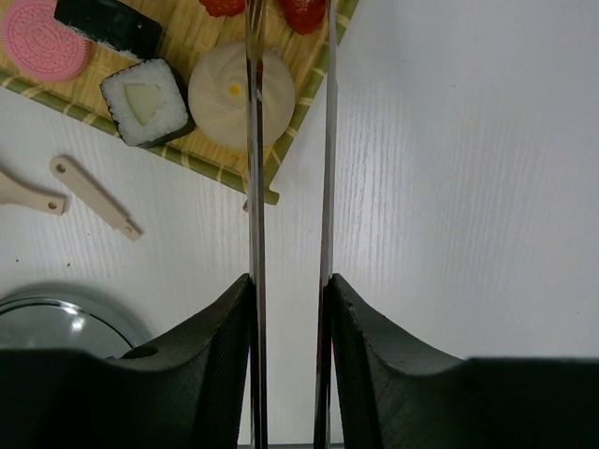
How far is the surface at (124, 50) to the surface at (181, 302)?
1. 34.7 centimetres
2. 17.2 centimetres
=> 2.
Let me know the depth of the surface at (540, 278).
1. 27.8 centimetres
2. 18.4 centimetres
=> 1.
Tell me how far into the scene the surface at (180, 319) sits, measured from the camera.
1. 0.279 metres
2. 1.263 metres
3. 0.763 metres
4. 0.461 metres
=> 1.
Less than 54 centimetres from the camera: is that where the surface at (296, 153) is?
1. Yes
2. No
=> 1.
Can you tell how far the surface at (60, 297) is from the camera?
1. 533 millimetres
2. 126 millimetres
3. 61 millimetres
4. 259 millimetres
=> 4.
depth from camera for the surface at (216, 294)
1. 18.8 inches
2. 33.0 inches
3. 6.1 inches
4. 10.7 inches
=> 4.
